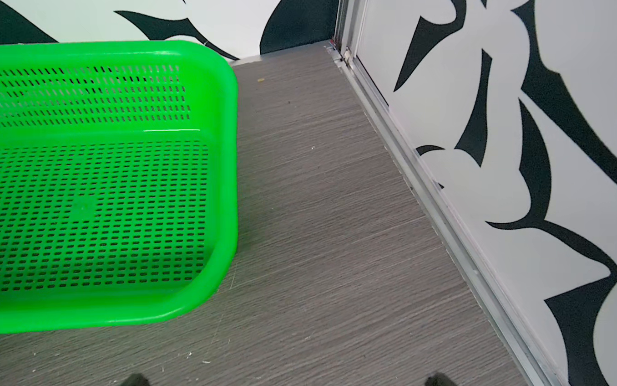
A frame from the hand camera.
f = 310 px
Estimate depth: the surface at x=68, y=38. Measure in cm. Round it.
Roughly 42 cm from the viewpoint.
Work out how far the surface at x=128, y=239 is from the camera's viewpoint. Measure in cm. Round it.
Its depth is about 32 cm.
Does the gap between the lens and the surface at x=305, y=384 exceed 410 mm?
No
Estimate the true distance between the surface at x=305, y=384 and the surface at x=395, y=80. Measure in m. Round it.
That's roughly 0.42 m.
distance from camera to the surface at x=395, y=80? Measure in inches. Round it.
20 in.
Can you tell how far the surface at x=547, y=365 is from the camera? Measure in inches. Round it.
About 13 in from the camera.
